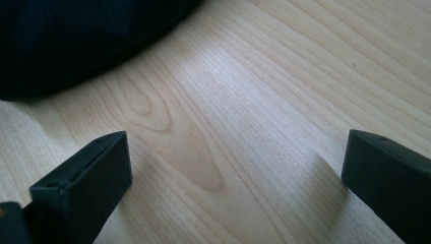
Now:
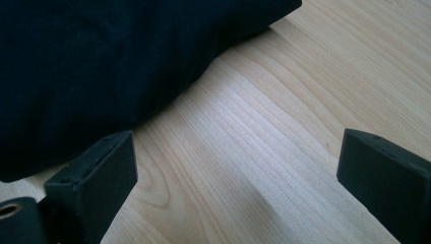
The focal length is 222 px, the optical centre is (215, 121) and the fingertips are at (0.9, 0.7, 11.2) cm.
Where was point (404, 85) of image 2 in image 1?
out of view
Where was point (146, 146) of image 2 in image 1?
[145, 74]
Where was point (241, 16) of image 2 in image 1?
out of view
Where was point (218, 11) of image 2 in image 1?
out of view
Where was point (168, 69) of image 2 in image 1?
out of view
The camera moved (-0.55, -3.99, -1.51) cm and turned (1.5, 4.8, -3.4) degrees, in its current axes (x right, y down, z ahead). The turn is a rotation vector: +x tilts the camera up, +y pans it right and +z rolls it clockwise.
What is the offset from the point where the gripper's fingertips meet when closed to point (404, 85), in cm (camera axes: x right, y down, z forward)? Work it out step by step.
In image 1: out of view, so can't triangulate
Depth ≈ 18.1 cm
Right of the camera ≈ 15.6 cm
Down from the camera ≈ -3.0 cm
From the fingertips = (right, down, depth) − fingertips = (15.6, -3.0, 18.1) − (0.9, 0.7, 11.2) = (14.7, -3.7, 6.9) cm
Between the fingers? no
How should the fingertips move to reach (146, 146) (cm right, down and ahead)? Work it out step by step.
In image 1: (145, 74)
Lens distortion: small
With the camera's turn undone = (145, 74) rotated by (-1.5, -4.8, 3.4) degrees = (127, 74)
Shift in y = 74 − 146 = -72 px
Pixels from centre = 74 − 121 = -47 px
Depth = (focal length × move down − pixels from centre × move ahead) ÷ shift = (222 × (-3.99) − (-47) × (-1.51)) ÷ (-72) = (-885.78 − 70.97) ÷ (-72) = -956.75 ÷ (-72) = 13.3 cm
Right of the camera = (x − centre x) × depth ÷ focal length = (146 − 215) × 13.3 ÷ 222 = -4.1 cm
Down from the camera = (y − centre y) × depth ÷ focal length = (146 − 121) × 13.3 ÷ 222 = 1.5 cm
From the fingertips = (right, down, depth) − fingertips = (-4.1, 1.5, 13.3) − (0.9, 0.7, 11.2) = (-5.0, 0.8, 2.1) cm
Between the fingers? no
